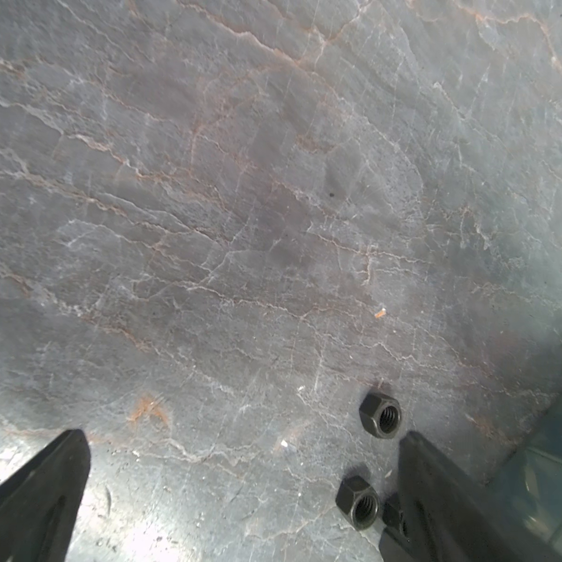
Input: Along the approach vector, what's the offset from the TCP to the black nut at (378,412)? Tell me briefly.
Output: About 6.1 cm.
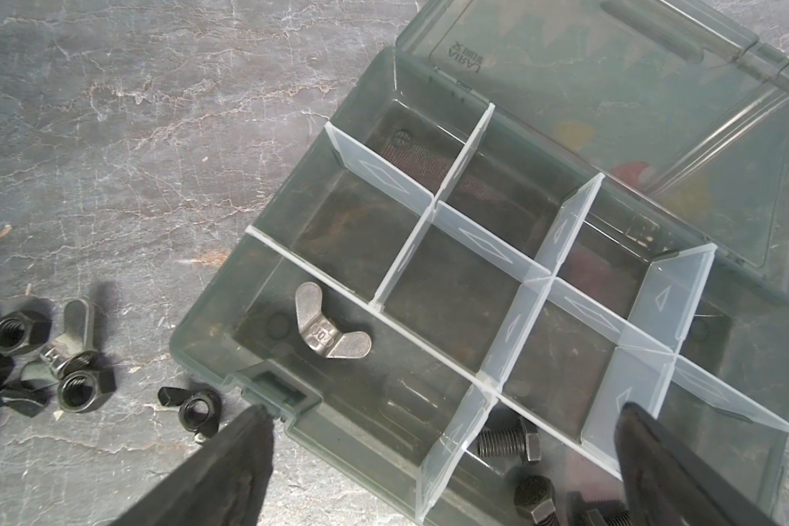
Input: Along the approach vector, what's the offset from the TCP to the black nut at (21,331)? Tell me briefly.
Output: About 9.7 cm.
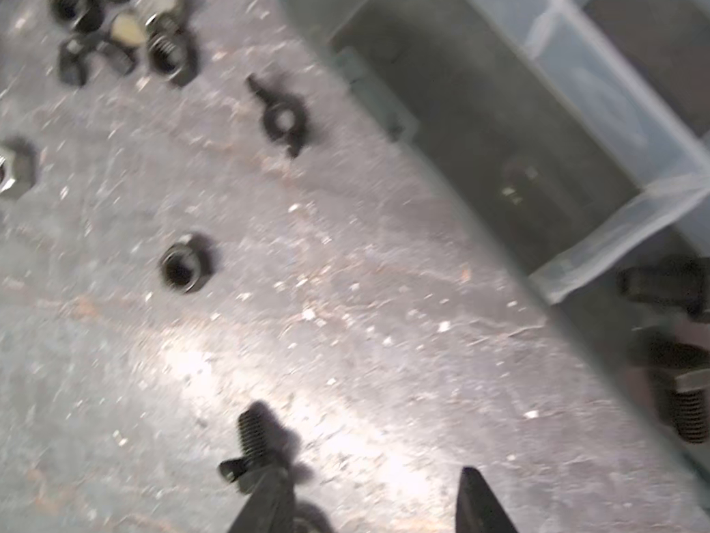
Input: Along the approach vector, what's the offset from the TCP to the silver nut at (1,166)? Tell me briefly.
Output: About 16.6 cm.
